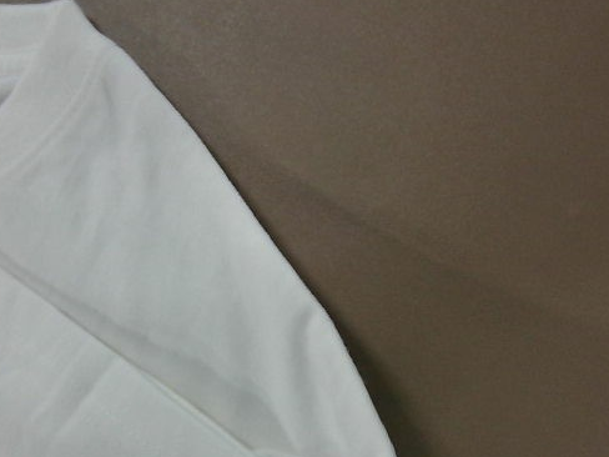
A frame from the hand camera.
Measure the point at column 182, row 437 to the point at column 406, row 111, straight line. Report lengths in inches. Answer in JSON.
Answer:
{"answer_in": 5.1}
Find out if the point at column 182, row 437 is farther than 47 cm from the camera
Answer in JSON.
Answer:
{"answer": false}
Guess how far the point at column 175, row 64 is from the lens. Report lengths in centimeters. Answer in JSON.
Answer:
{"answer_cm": 20.7}
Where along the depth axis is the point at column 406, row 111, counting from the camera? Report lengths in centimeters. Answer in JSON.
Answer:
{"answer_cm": 18.8}
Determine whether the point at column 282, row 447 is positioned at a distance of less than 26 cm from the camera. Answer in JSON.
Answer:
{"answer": true}
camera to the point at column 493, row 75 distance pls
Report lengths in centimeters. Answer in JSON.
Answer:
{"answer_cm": 18.3}
